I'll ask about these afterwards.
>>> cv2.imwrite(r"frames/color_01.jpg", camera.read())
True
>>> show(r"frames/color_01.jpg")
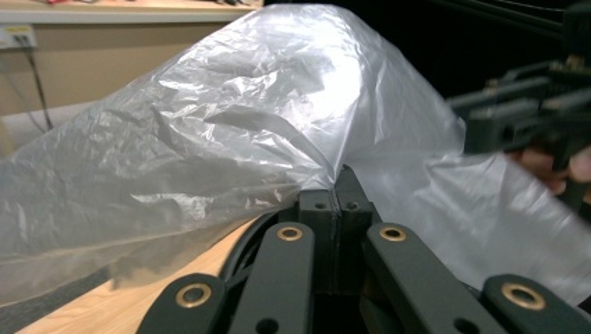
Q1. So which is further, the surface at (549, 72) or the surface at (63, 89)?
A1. Of the surface at (549, 72) and the surface at (63, 89), the more remote from the camera is the surface at (63, 89).

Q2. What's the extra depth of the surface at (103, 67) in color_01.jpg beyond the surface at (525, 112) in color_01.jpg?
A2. Compared with the surface at (525, 112) in color_01.jpg, the surface at (103, 67) in color_01.jpg is farther from the lens by 118.1 centimeters.

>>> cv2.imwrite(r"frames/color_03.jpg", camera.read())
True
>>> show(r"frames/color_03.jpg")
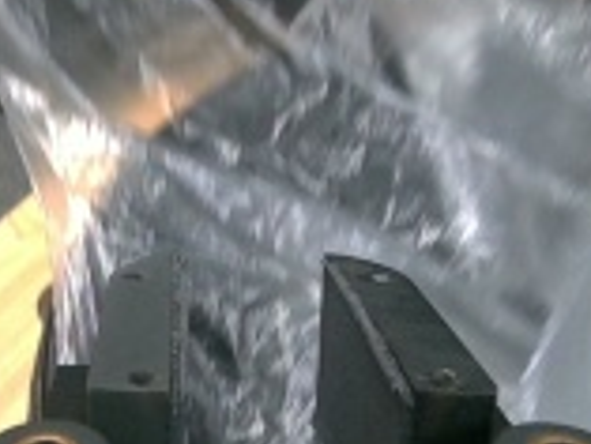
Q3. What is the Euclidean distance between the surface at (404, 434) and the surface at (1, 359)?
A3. A string stretched from the surface at (404, 434) to the surface at (1, 359) would measure 41.8 centimeters.

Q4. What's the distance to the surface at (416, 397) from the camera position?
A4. Seen from the camera, the surface at (416, 397) lies at a depth of 7.7 centimeters.

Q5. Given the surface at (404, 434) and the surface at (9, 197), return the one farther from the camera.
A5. From the camera's viewpoint, the farther of the surface at (404, 434) and the surface at (9, 197) is the surface at (9, 197).

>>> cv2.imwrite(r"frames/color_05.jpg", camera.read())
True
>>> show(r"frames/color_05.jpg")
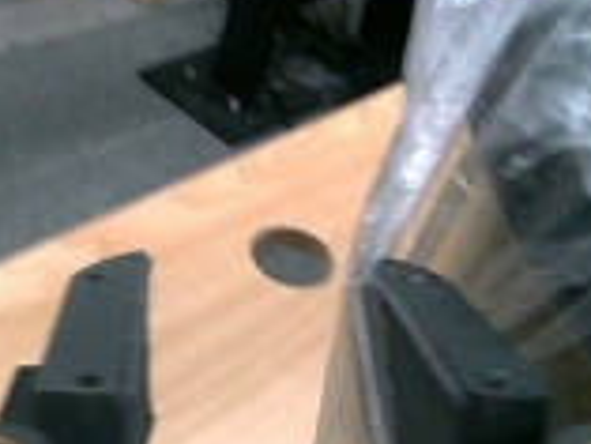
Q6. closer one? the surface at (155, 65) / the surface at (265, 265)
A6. Of the two, the surface at (155, 65) and the surface at (265, 265), the one nearest the camera is the surface at (265, 265).

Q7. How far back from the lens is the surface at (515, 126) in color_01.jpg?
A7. The surface at (515, 126) in color_01.jpg has a depth from the camera of 15.0 centimeters.

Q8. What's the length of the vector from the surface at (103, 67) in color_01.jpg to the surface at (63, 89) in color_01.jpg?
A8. A string stretched from the surface at (103, 67) in color_01.jpg to the surface at (63, 89) in color_01.jpg would measure 18.7 centimeters.

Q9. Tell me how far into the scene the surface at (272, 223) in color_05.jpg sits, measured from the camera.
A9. Along the camera's viewing axis, the surface at (272, 223) in color_05.jpg is 49.6 centimeters out.

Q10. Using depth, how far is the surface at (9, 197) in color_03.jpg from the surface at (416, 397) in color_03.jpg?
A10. The surface at (9, 197) in color_03.jpg and the surface at (416, 397) in color_03.jpg sit about 145.8 centimeters from each other.

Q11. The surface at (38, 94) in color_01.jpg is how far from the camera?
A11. The surface at (38, 94) in color_01.jpg appears at a camera distance of 119.4 centimeters.

